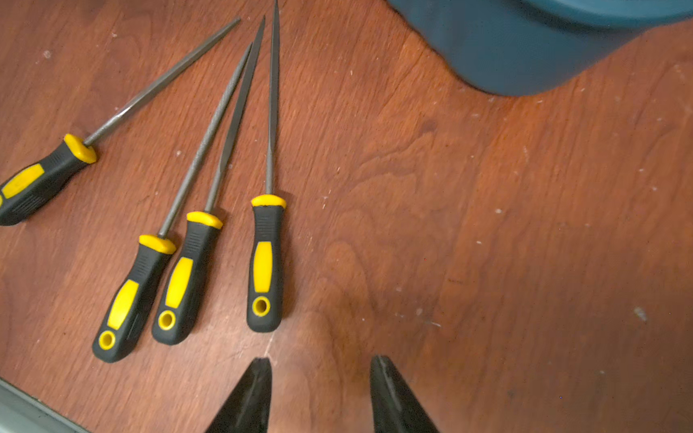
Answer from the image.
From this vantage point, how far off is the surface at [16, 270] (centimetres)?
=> 13.9
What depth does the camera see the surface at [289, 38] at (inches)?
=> 6.4
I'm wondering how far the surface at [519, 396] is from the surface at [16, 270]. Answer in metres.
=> 0.275
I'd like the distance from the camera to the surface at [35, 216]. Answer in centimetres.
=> 14.3
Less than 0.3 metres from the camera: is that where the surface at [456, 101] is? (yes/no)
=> yes
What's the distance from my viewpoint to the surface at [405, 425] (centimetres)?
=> 6.5
